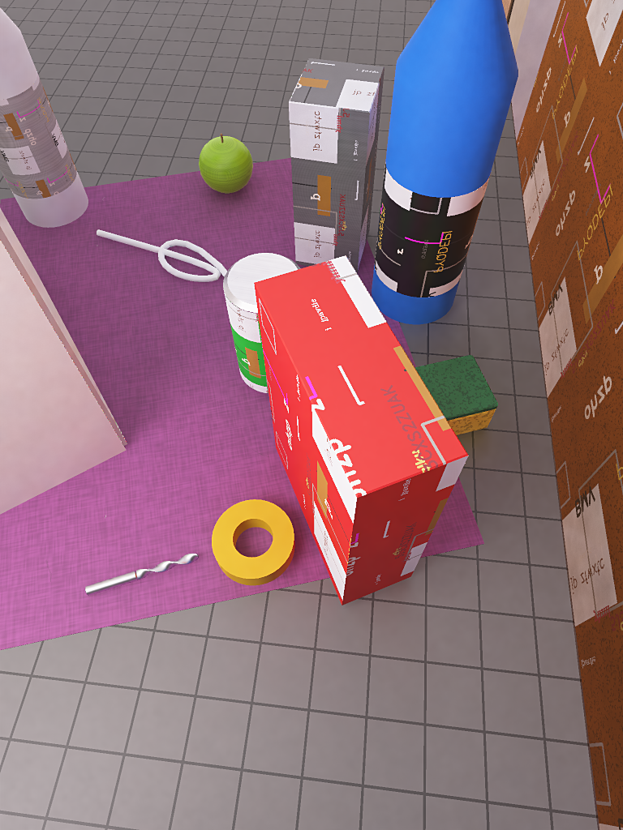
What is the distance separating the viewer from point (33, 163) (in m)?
0.61

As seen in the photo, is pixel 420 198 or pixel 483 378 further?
pixel 483 378

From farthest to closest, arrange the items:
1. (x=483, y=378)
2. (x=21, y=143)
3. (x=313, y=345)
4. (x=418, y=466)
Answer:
(x=21, y=143), (x=483, y=378), (x=313, y=345), (x=418, y=466)

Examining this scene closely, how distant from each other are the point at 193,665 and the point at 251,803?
0.10m

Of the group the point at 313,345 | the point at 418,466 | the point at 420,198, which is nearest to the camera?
the point at 418,466

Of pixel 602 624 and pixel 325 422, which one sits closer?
pixel 325 422

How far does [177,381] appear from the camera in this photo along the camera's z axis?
0.56 m

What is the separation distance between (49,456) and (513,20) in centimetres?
170.9

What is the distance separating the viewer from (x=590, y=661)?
2.243ft

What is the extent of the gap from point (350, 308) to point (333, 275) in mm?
28

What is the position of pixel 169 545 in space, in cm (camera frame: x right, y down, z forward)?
(-11.6, 10.7, 47.6)

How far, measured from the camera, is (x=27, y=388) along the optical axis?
0.41m

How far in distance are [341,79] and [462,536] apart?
40.6 centimetres

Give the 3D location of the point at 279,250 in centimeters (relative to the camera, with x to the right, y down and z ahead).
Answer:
(-3.6, -18.7, 65.6)

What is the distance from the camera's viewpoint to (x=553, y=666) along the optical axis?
1.396 ft

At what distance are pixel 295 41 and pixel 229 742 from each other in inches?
37.24

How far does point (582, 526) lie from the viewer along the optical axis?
73.8cm

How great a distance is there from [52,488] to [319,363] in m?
0.31

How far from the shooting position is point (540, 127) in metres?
1.09

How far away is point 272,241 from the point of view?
664 mm

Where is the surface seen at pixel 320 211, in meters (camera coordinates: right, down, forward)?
(0.009, -0.202, 0.574)

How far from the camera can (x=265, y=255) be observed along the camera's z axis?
0.48 metres
